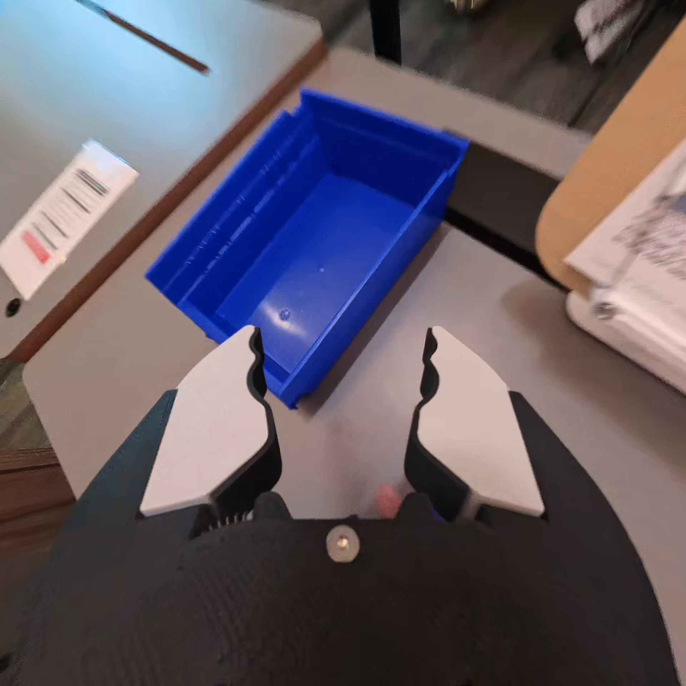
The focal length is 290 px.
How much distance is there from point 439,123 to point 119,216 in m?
0.516

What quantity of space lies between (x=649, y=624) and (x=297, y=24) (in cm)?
75.0

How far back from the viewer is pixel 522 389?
0.285m

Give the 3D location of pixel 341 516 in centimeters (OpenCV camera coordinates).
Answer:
(-0.2, 17.7, 29.5)

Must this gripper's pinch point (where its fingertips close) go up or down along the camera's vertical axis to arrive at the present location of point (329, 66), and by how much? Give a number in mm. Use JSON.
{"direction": "up", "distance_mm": 453}

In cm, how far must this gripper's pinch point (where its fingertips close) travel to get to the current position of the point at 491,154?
36.9

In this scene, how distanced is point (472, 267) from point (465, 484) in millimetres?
316

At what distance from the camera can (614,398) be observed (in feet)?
0.867

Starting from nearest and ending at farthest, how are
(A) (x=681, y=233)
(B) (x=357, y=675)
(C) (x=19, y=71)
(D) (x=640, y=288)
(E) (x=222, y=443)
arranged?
(B) (x=357, y=675) → (E) (x=222, y=443) → (A) (x=681, y=233) → (D) (x=640, y=288) → (C) (x=19, y=71)

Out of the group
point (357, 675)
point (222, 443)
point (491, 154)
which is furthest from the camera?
point (491, 154)

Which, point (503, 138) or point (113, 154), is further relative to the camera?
point (113, 154)

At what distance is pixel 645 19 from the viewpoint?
107.0 centimetres

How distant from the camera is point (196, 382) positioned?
3.61 inches

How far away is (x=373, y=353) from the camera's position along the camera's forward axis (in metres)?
0.332

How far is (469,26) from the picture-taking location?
1396mm

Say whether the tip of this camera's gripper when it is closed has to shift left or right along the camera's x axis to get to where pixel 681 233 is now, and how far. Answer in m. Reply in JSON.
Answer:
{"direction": "right", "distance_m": 0.188}

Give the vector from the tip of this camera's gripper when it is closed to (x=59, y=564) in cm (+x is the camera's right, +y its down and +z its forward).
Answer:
(-5.0, 4.6, -9.4)

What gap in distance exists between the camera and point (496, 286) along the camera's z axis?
31.8 centimetres

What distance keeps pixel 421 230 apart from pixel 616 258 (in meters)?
0.162

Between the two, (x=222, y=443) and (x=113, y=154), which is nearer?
(x=222, y=443)

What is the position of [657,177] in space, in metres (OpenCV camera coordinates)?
(0.172, -0.091, 0.157)

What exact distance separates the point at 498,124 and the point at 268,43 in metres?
0.425

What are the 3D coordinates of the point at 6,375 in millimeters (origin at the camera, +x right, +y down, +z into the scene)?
(-1839, 179, 1575)

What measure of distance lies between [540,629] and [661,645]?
1.9 cm

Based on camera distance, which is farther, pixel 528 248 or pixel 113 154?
pixel 113 154

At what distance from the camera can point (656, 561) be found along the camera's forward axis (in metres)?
0.229

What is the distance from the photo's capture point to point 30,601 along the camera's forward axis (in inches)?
39.68
